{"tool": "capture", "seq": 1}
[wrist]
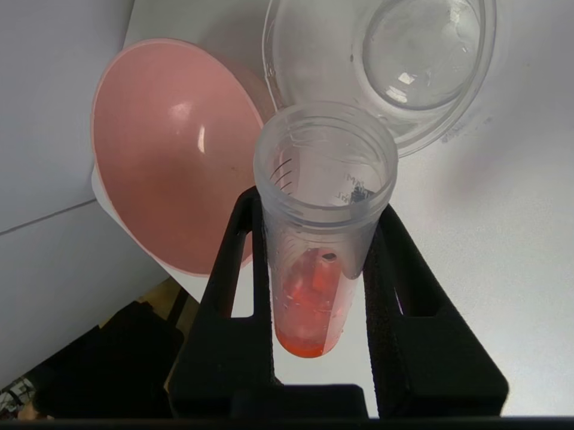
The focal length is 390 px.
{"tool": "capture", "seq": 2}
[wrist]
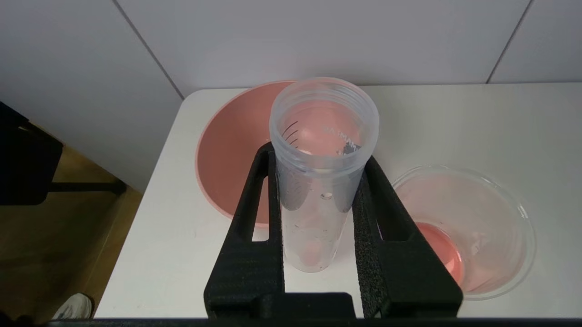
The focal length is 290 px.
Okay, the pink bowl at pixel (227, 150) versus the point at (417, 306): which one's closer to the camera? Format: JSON {"answer": "point at (417, 306)"}
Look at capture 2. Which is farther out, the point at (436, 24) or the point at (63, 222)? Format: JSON {"answer": "point at (63, 222)"}
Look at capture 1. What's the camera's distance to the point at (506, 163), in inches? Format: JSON {"answer_in": 8.6}
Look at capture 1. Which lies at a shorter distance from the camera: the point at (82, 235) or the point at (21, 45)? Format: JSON {"answer": "point at (21, 45)"}
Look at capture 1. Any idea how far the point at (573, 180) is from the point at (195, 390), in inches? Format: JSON {"answer_in": 8.9}
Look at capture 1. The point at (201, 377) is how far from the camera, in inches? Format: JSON {"answer_in": 2.7}
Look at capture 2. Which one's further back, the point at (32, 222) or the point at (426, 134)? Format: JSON {"answer": "point at (32, 222)"}
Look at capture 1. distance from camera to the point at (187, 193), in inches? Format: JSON {"answer_in": 12.0}
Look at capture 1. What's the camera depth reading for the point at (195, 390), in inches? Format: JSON {"answer_in": 2.6}
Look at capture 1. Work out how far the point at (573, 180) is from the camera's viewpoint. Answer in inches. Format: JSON {"answer_in": 8.1}
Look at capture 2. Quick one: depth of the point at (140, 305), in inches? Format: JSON {"answer_in": 11.4}
